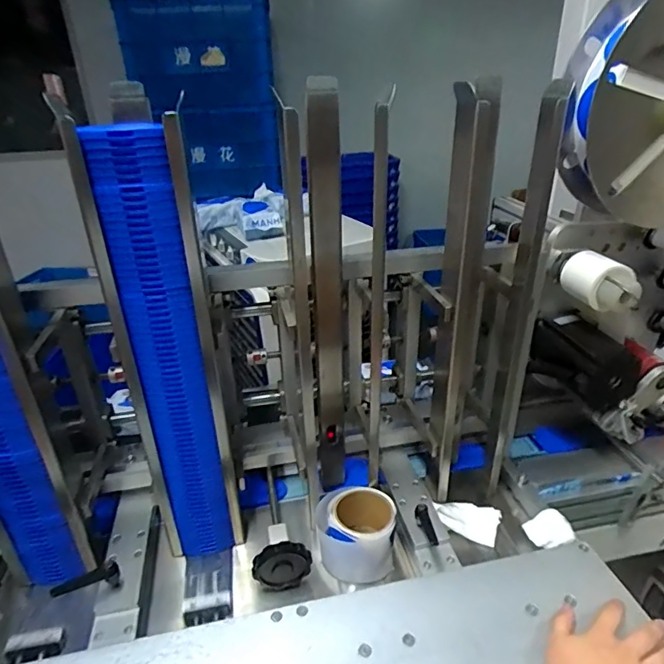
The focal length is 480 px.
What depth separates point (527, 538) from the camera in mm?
666

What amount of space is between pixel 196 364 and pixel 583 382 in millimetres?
570

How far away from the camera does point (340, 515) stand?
666 millimetres

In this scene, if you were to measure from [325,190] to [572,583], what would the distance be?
1.837 feet

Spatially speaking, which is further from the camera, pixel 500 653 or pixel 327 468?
pixel 327 468

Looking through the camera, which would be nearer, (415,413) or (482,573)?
(482,573)

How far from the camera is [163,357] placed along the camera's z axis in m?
0.546

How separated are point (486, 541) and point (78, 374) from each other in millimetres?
627

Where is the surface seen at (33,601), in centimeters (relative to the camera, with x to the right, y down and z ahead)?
(-38.5, 34.7, 61.3)

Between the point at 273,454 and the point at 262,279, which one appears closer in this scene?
the point at 262,279

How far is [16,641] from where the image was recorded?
552 millimetres

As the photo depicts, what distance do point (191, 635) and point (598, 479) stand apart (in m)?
0.660

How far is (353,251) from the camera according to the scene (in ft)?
2.074

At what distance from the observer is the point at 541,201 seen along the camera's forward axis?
565 millimetres

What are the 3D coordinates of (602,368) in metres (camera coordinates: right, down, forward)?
(0.402, 0.054, 0.706)

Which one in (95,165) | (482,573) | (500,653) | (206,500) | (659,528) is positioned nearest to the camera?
(95,165)

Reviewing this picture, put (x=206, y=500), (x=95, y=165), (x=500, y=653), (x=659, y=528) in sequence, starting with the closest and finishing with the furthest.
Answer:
1. (x=95, y=165)
2. (x=500, y=653)
3. (x=206, y=500)
4. (x=659, y=528)

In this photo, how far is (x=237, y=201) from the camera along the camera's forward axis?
142.1 cm

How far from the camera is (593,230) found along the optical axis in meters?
0.764

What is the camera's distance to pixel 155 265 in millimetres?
504

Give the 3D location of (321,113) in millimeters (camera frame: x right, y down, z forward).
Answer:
(-12, -238, 519)

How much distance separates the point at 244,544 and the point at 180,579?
9.5 centimetres

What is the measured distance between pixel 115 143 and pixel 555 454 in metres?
0.824
